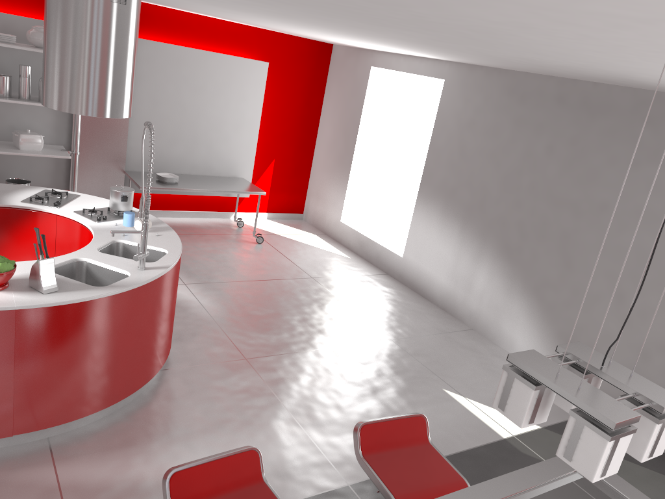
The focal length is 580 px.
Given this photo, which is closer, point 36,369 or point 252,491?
point 252,491

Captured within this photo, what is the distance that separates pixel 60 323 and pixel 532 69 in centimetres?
412

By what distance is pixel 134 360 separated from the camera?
364cm

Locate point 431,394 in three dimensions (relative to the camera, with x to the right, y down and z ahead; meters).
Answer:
(0.79, 1.16, 4.61)

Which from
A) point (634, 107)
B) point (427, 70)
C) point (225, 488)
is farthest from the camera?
point (427, 70)

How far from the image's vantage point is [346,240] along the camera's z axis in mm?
7942

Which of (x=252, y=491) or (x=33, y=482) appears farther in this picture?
(x=33, y=482)

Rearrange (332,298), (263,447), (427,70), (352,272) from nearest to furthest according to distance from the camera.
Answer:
(263,447)
(332,298)
(427,70)
(352,272)

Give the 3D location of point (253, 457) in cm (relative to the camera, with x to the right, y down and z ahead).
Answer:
(-31, 82, 227)

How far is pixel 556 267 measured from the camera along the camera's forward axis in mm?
5203

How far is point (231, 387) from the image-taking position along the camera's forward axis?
4.18 meters

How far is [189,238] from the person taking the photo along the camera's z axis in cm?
711

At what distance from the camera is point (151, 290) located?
3.61m

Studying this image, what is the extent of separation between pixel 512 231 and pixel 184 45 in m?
4.52

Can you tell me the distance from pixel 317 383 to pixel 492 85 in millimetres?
3454

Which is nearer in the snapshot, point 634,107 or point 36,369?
point 36,369

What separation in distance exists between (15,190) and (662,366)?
5346 millimetres

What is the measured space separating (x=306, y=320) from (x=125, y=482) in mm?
2583

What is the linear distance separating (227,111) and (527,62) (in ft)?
13.9

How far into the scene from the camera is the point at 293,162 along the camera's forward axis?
8.48 meters

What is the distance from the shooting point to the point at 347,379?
4598 millimetres

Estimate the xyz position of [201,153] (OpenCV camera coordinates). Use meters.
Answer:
(-1.67, -1.23, 7.37)

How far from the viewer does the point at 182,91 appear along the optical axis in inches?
274
